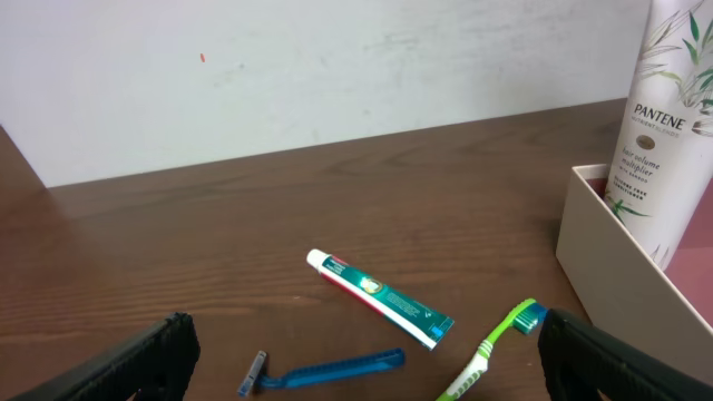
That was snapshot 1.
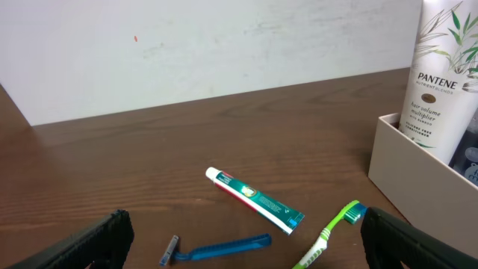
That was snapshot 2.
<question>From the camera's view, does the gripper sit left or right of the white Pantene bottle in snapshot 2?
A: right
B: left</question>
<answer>B</answer>
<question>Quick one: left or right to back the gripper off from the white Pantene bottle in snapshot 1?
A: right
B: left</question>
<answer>B</answer>
